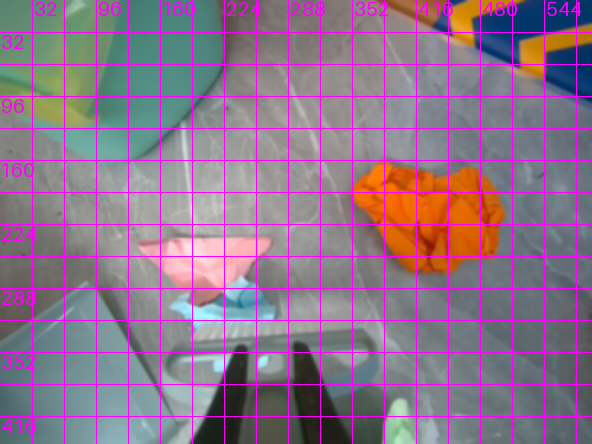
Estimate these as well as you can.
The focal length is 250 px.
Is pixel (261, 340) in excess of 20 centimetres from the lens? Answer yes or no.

no

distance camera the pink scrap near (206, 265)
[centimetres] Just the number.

20.9

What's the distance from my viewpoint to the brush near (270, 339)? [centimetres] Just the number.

9.5

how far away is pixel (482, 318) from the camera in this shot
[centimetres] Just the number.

22.6

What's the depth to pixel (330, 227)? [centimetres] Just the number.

23.0

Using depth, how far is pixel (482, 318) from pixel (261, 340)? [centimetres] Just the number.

21.4

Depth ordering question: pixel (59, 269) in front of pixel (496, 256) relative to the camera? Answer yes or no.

yes

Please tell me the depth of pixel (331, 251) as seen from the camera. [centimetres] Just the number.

22.6

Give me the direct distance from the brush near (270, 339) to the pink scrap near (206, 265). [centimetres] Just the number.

13.2

